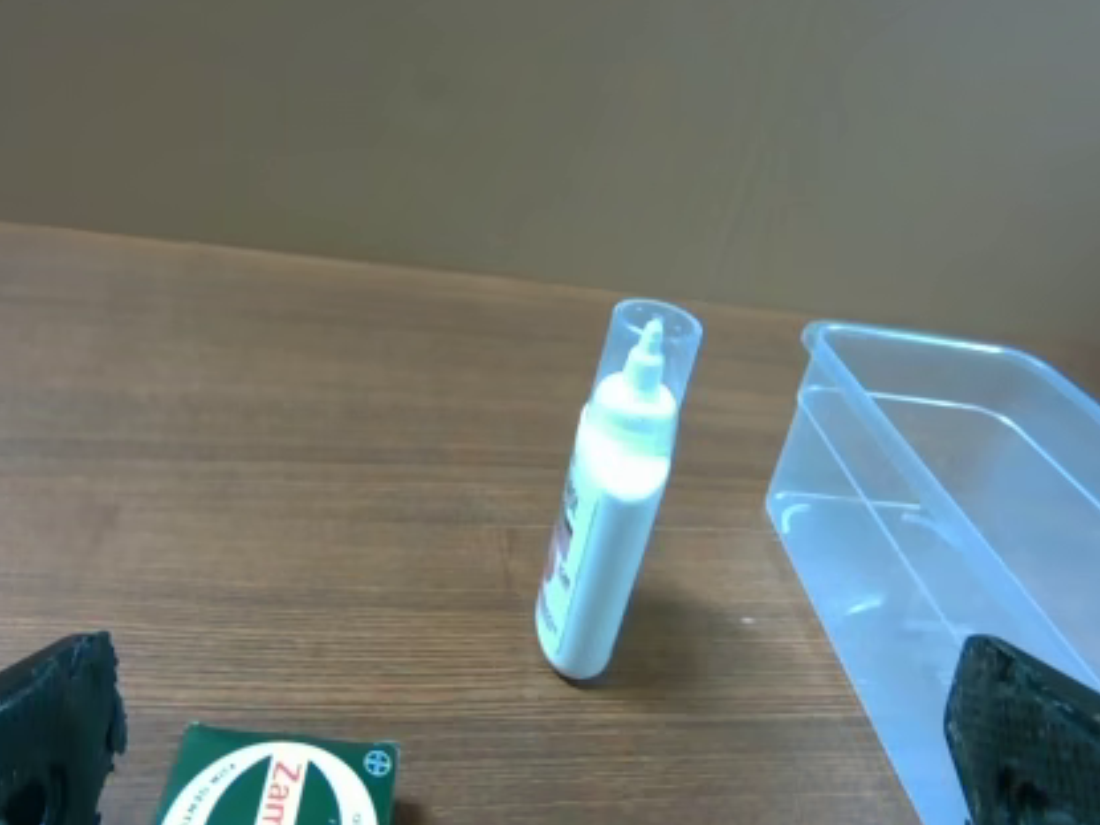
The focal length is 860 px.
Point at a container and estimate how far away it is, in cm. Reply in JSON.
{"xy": [958, 423], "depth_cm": 42.2}
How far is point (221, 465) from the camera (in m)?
0.380
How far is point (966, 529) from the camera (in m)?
0.281
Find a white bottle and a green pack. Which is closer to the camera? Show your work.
White bottle: at (629, 420), depth ≈ 27.5 cm
Green pack: at (269, 791), depth ≈ 22.7 cm
Depths: 22.7 < 27.5
Answer: green pack
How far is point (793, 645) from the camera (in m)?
0.354
